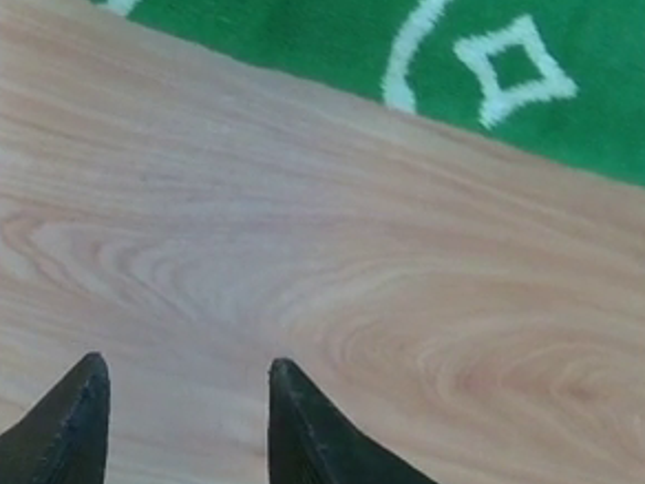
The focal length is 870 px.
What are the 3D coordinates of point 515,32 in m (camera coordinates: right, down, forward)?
(0.061, -0.067, 0.291)

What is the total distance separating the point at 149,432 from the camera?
0.979 feet

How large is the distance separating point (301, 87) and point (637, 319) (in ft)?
0.569

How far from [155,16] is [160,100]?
1.20 inches

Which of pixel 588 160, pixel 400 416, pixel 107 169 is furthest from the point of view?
pixel 400 416

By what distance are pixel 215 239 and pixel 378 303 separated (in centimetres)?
6.7

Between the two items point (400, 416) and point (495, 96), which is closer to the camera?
point (495, 96)

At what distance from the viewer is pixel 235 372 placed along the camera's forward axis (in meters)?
0.303

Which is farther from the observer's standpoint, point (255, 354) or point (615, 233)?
point (615, 233)

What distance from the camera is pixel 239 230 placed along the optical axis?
28.7 centimetres

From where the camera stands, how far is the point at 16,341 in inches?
10.64

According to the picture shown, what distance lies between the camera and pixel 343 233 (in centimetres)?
30.1

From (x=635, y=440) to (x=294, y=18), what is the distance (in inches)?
9.41

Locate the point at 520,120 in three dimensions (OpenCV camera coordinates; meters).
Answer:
(0.063, -0.039, 0.295)

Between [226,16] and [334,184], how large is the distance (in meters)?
0.072

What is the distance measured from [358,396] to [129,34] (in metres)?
0.157

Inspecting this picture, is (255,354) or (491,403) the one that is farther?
(491,403)

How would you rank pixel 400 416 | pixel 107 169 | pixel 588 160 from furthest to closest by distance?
pixel 400 416, pixel 588 160, pixel 107 169

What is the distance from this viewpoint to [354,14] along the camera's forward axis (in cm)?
26.7

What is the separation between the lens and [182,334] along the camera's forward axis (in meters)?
0.291

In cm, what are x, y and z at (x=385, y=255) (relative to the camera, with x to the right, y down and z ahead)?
(2.1, 0.5, 31.0)

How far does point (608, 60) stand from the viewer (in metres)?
0.306

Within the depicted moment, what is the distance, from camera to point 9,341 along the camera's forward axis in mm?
270
